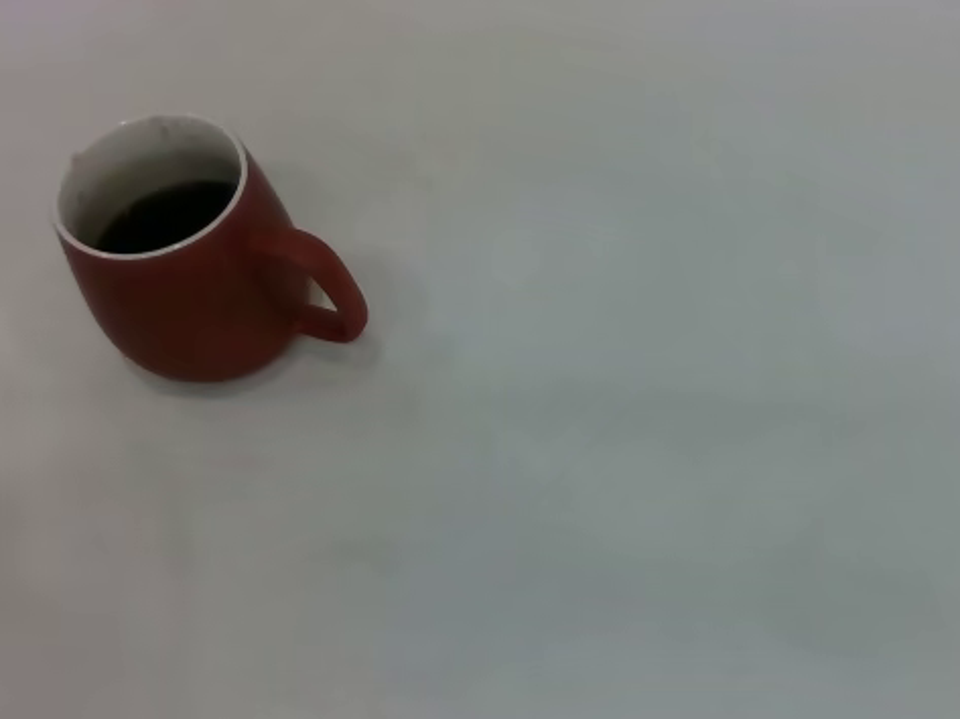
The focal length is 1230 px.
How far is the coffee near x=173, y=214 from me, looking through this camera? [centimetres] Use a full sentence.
The coffee near x=173, y=214 is at a depth of 54.3 centimetres.
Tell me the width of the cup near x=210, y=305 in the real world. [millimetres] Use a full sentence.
The cup near x=210, y=305 is roughly 93 millimetres across.
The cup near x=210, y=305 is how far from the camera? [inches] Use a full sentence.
From the viewpoint of this photo, the cup near x=210, y=305 is 20.6 inches away.
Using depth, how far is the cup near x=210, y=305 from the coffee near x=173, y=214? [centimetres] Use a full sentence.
As the crow flies, the cup near x=210, y=305 to the coffee near x=173, y=214 is 5.2 centimetres.
